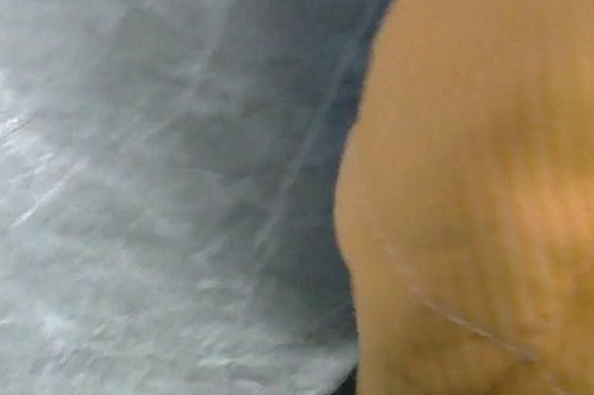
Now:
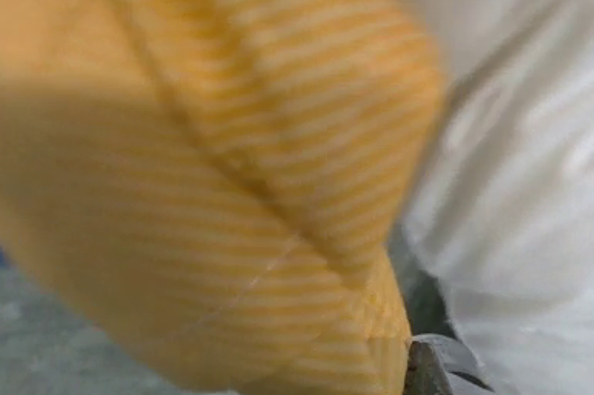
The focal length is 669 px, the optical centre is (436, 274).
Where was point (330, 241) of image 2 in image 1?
moved
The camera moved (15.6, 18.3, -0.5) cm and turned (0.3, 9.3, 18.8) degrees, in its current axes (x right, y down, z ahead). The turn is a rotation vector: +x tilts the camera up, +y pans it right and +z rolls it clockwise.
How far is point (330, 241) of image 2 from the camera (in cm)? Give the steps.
In image 1: it moved, so can't triangulate
Depth by eye ≈ 9.8 cm
